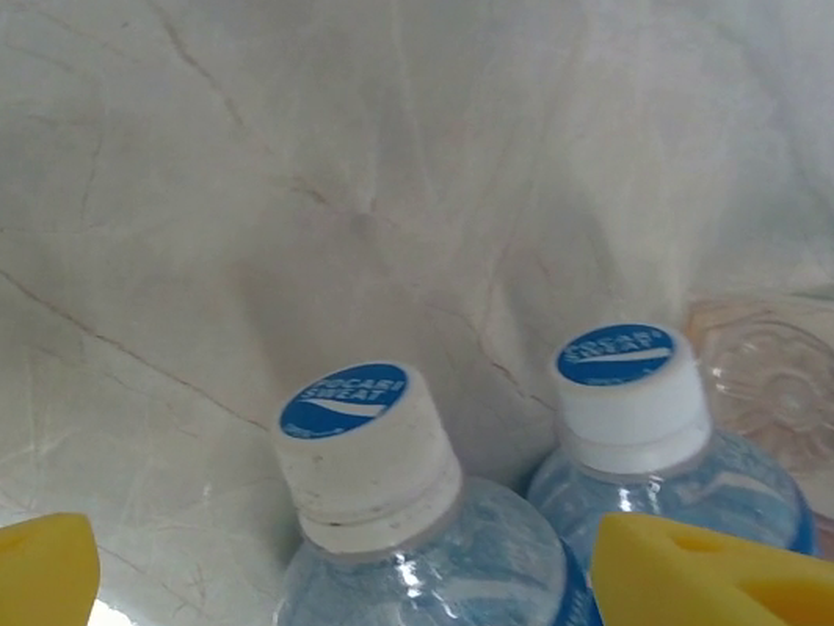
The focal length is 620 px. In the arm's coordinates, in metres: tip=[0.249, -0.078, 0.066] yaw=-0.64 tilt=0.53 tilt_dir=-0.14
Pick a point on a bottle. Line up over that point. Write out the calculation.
Bottle: at (430, 578)
Where the gripper would land: (316, 515)
Offset right in the picture ≈ 0.019 m
Offset up in the picture ≈ -0.013 m
Picture right, in the arm's axes = (cos(yaw), sin(yaw)) = (cos(-0.64), sin(-0.64)) = (0.802, -0.597)
Picture up, in the arm's axes = (-sin(yaw), cos(yaw)) = (0.597, 0.802)
Move = offset right * picture right + offset up * picture up = 0.019 * (0.802, -0.597) + (-0.013) * (0.597, 0.802) = (0.007, -0.022) m
Goal = tip + move = (0.249, -0.078) + (0.007, -0.022) = (0.256, -0.100) m
Distance to move = sqrt(0.007^2 + (-0.022)^2) = 0.023 m
Lined up before moving (within 0.02 m)? 0.023 >= 0.02, so no
